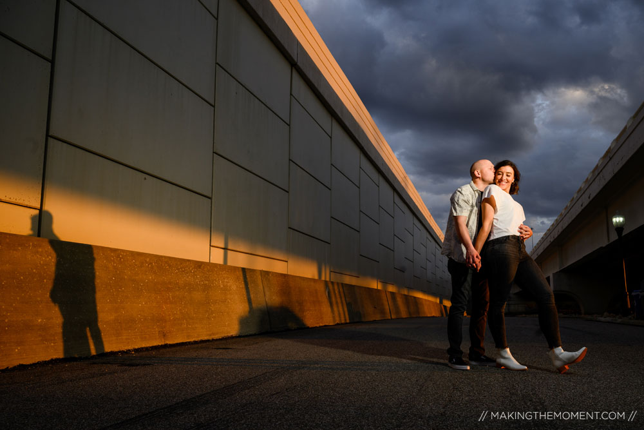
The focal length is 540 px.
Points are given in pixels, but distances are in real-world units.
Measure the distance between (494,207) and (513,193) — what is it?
52 cm

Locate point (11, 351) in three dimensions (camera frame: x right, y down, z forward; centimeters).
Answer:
(-232, 102, 405)

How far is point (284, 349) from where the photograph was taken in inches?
236

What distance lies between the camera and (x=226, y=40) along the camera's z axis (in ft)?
30.3

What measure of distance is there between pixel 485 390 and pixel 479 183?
198 cm

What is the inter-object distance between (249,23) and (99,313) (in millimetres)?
7103

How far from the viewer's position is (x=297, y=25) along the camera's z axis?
43.6 ft

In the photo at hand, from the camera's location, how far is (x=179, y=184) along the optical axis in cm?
741

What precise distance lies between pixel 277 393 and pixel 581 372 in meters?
2.57

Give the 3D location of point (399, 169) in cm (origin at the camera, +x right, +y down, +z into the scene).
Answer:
(425, -250, 2966)

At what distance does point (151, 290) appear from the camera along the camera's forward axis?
5.72 metres

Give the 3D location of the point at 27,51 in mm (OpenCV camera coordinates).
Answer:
(-2710, -1498, 4980)

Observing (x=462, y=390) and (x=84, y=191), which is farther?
(x=84, y=191)

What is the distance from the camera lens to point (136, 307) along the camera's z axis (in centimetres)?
543

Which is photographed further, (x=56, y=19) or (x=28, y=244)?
(x=56, y=19)

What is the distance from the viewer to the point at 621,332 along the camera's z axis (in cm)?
1013

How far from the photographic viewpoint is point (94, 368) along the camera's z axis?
13.9 ft

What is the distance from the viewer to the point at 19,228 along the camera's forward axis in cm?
474

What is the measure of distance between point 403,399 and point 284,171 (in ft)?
28.3

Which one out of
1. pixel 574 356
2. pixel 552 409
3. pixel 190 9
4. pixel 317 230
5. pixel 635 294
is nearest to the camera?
pixel 552 409

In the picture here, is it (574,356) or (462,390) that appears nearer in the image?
(462,390)

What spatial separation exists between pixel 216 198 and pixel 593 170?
656 inches

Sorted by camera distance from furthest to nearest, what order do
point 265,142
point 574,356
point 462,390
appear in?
point 265,142
point 574,356
point 462,390
